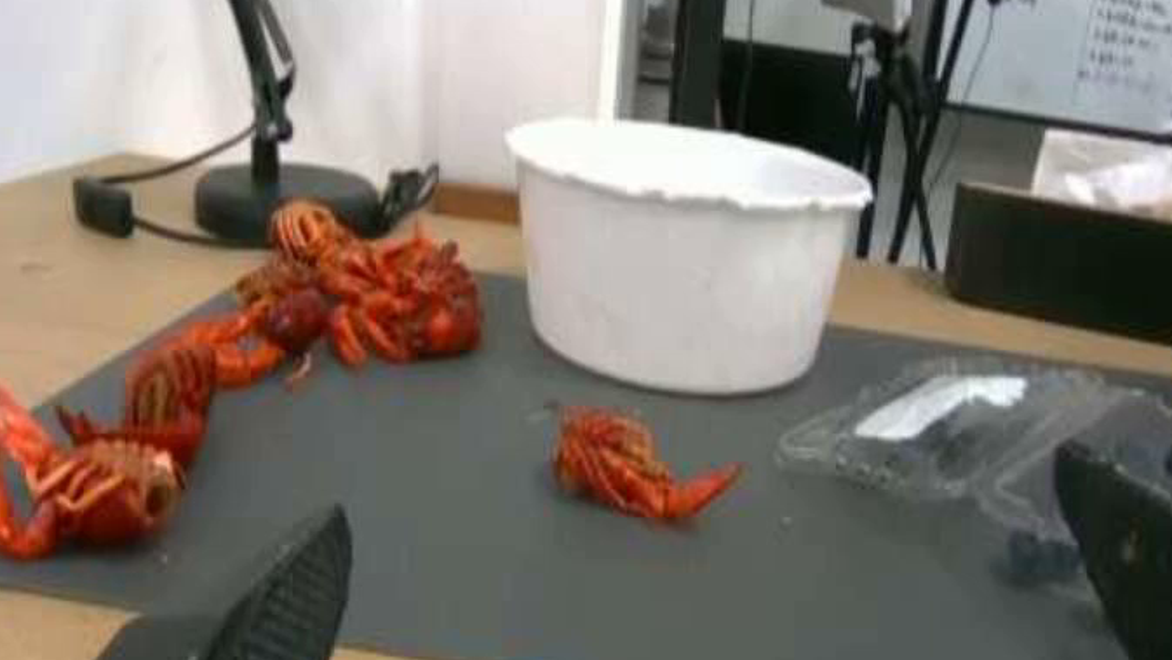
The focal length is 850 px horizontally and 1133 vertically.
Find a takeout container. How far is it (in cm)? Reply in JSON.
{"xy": [681, 248], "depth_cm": 44.0}
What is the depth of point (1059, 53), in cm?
236.2
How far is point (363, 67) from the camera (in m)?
0.810
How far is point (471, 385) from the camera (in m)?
0.457
